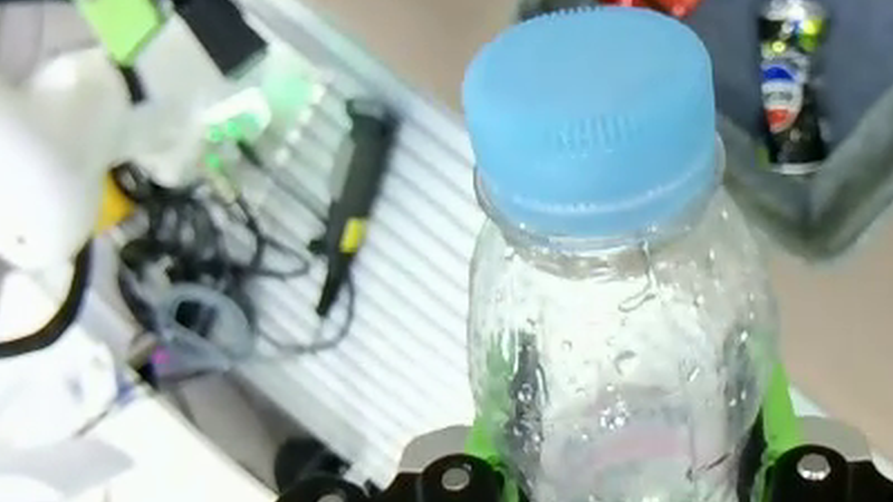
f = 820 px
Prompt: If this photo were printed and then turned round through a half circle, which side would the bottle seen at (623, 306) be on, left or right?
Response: Left.

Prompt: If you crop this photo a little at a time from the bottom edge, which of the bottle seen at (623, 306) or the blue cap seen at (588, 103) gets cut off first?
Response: The bottle.

